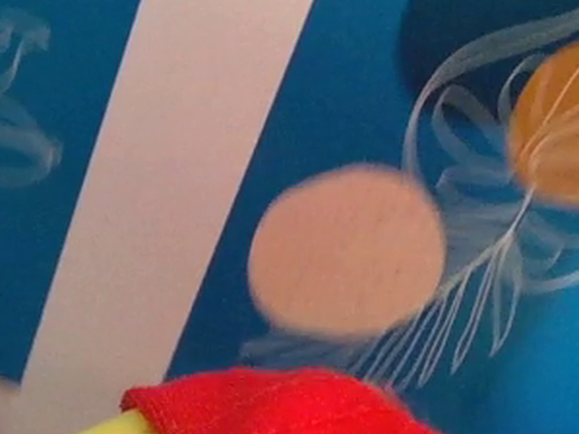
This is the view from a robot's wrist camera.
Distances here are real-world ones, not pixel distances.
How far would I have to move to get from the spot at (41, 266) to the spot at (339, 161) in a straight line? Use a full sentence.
The 3D distance between the spot at (41, 266) and the spot at (339, 161) comes to 27.0 cm.
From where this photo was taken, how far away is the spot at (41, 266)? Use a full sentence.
In camera coordinates, the spot at (41, 266) has a depth of 64.9 cm.
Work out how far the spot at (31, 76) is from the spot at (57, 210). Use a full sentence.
The spot at (57, 210) lies at a distance from the spot at (31, 76) of about 11.7 cm.
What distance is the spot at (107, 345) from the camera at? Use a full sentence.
The spot at (107, 345) appears at a camera distance of 69.4 cm.
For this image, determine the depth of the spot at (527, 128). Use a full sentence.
The estimated depth of the spot at (527, 128) from the camera is 63.5 cm.
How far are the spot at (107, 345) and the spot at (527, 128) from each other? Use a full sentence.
A string stretched from the spot at (107, 345) to the spot at (527, 128) would measure 41.0 cm.
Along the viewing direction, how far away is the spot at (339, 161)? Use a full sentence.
The distance from the camera to the spot at (339, 161) is 63.2 cm.
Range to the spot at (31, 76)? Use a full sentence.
Measured from the camera, the spot at (31, 76) is 57.0 cm away.
